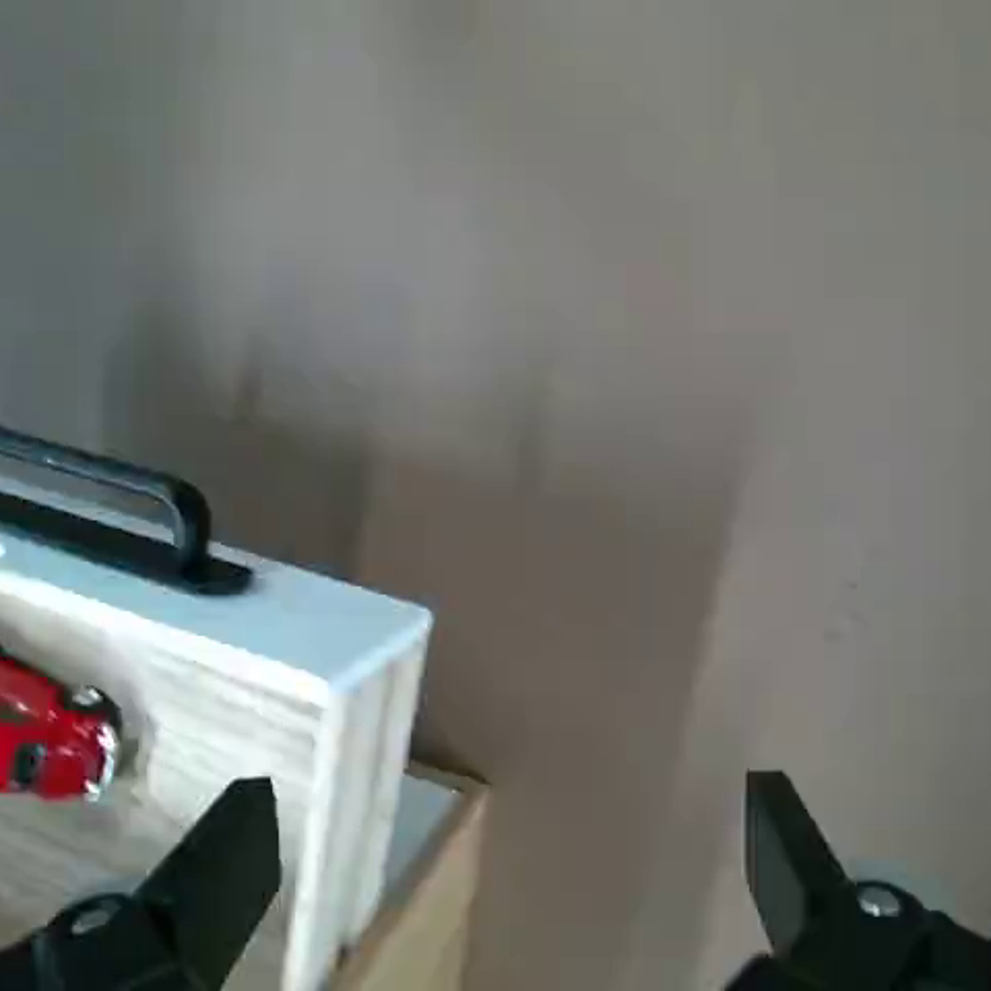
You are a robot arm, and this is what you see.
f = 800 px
From which side should air be blown at the black handle to move it toward the photo's middle, left or right?
left
If the image is revealed gradually from the bottom up, which of the red toy car or the black handle appears last?
the black handle
If tape were laid horizontally from the left edge of the picture, which would it reach using less tape, the red toy car or the black handle?
the red toy car
If you rotated this photo by 180 degrees, would the black handle be the higher of the two, compared with the red toy car?
no
In a horizontally flipped print of this photo, which half, left or right, should you tell a friend to check for the red toy car?
right
